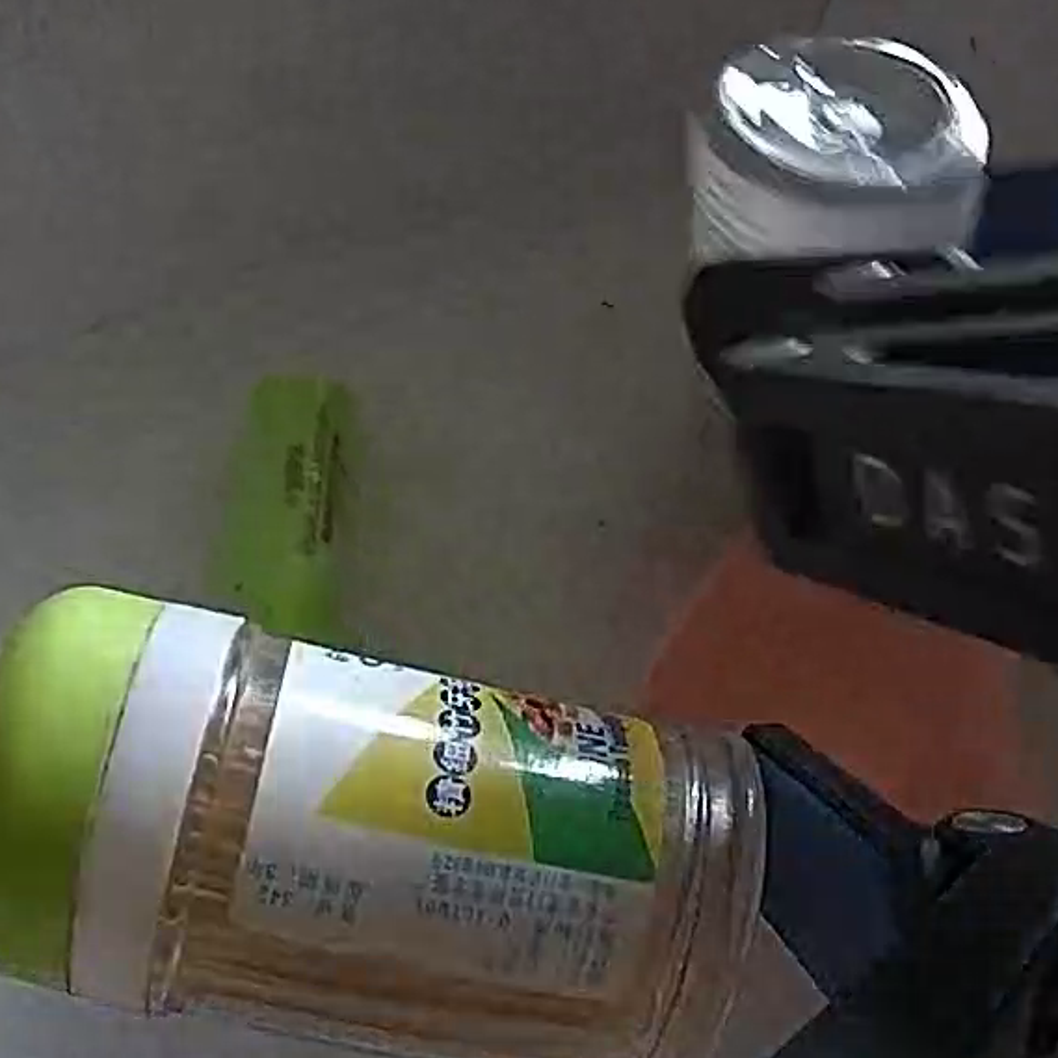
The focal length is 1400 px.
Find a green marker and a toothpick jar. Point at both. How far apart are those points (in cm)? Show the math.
Green marker: pixel (289, 497), depth ≈ 22.4 cm
Toothpick jar: pixel (369, 832), depth ≈ 12.3 cm
Difference across the image ≈ 2.7 cm
Depth difference = 22.4 - 12.3 = 10.1 cm
Distance = sqrt(difference across the image^2 + depth difference^2) = sqrt(2.7^2 + 10.1^2) = 10.5 cm
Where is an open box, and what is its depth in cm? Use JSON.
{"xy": [71, 144], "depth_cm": 21.3}
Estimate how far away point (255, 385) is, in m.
0.24
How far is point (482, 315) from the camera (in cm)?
25.3
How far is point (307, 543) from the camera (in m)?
0.22
